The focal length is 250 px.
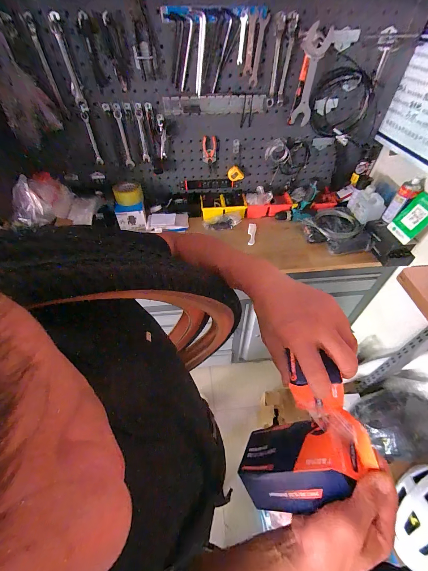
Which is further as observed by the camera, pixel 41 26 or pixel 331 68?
pixel 331 68

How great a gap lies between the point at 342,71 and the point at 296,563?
4.107 feet

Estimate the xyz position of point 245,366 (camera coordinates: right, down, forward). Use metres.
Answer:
(0.192, 0.494, 1.552)

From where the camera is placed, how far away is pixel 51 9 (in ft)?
2.156

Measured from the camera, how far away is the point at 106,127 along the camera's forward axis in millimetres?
956

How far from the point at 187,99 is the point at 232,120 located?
0.599 feet

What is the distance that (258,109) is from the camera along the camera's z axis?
949 millimetres

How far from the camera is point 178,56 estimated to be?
885mm

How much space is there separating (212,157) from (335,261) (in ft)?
2.220

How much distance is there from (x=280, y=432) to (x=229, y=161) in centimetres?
106.1

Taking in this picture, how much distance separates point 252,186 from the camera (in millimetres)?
1223

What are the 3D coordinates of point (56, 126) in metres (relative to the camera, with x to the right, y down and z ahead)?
(-0.581, -0.585, 0.933)

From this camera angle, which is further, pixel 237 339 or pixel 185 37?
pixel 237 339

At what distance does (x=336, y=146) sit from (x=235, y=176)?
44.3 centimetres

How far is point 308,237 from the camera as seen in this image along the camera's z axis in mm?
1064

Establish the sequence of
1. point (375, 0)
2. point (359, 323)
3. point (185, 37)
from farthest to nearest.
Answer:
1. point (359, 323)
2. point (185, 37)
3. point (375, 0)

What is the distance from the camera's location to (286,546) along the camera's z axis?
289mm

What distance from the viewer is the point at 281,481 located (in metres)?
0.308

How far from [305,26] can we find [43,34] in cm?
77.2

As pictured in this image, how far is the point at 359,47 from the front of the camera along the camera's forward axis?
835 mm

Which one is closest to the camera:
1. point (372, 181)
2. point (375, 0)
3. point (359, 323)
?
point (375, 0)

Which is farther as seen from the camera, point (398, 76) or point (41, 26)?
point (398, 76)

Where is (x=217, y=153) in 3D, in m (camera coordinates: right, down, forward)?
(0.016, -0.560, 1.077)
